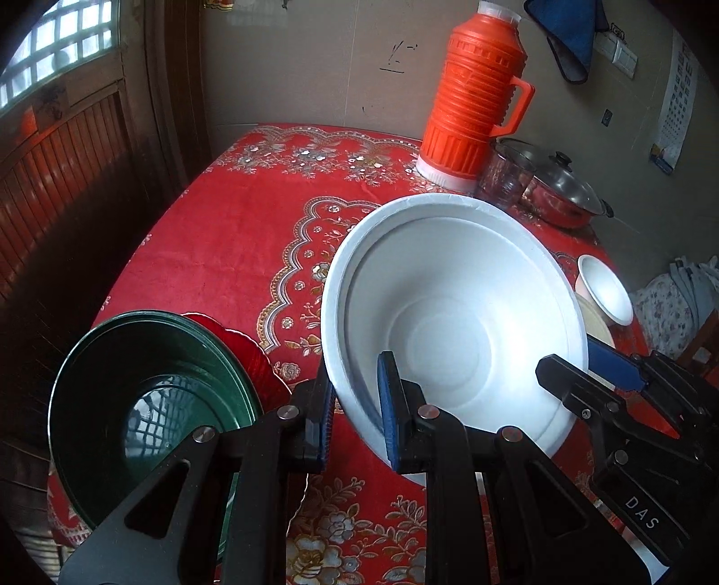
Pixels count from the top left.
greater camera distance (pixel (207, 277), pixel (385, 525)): pixel (207, 277)
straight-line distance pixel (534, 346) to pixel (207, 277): 0.304 meters
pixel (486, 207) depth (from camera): 0.147 meters
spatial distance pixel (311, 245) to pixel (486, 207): 0.211 meters
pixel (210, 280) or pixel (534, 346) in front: pixel (534, 346)
